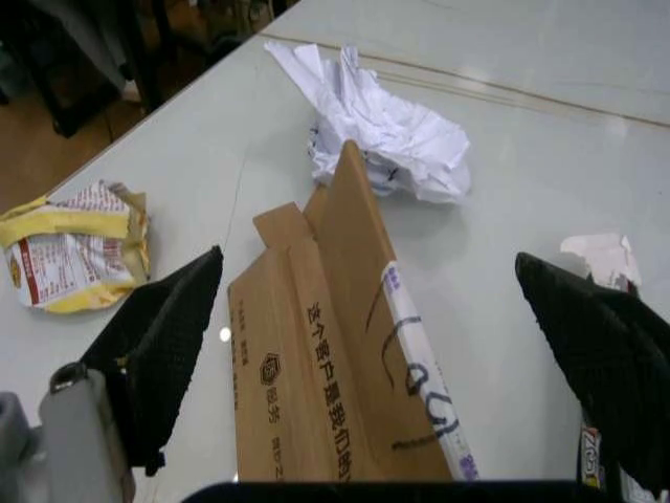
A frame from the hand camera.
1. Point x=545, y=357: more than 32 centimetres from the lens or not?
no
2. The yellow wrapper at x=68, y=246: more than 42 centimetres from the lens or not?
no
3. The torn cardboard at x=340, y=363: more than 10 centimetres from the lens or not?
yes
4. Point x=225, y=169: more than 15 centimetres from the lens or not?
yes
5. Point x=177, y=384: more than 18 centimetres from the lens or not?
no
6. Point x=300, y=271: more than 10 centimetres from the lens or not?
yes
